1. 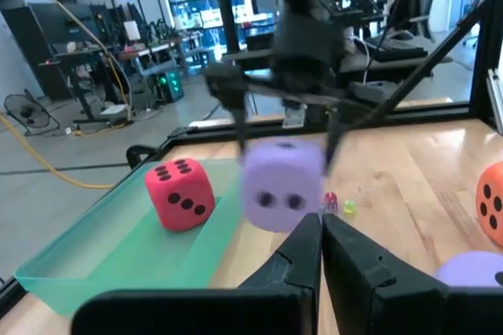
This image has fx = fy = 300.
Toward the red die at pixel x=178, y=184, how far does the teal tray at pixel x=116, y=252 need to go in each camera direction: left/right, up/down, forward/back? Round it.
Right: 0.09 m, up: 0.10 m and back: 0.01 m
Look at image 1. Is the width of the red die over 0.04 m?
Yes
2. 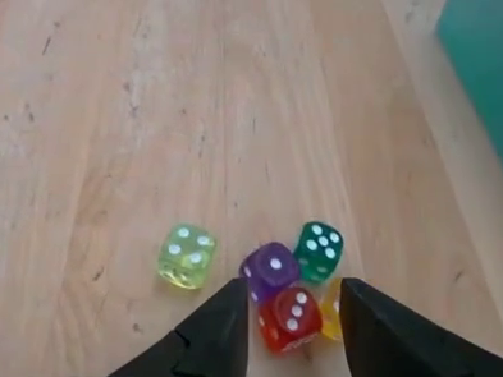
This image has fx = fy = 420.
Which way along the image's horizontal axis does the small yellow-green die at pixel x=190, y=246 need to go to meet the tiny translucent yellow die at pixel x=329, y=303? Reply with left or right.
Right
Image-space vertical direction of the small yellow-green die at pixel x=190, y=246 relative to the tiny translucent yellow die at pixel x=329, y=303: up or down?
Up
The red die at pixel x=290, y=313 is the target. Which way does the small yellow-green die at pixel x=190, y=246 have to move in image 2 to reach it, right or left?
Right
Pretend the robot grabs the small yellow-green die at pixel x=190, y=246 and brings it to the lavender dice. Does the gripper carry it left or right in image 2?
Right
